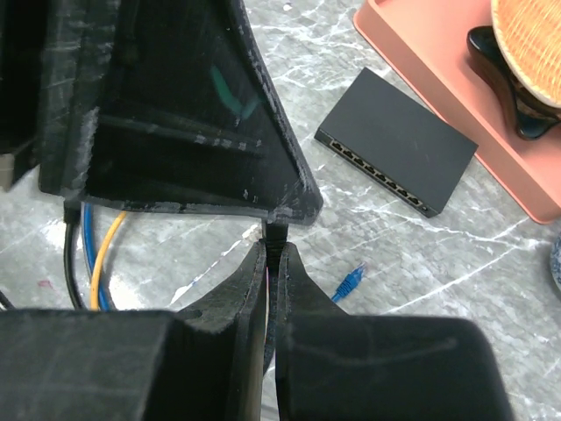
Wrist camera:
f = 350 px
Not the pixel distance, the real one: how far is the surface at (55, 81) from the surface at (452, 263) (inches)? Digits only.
15.4
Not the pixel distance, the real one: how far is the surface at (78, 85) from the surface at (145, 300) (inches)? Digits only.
11.4
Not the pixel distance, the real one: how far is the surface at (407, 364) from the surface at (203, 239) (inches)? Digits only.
13.0
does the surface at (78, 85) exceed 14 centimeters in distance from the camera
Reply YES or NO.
NO
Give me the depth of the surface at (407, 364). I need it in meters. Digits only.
0.031
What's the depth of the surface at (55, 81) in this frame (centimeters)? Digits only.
7.3
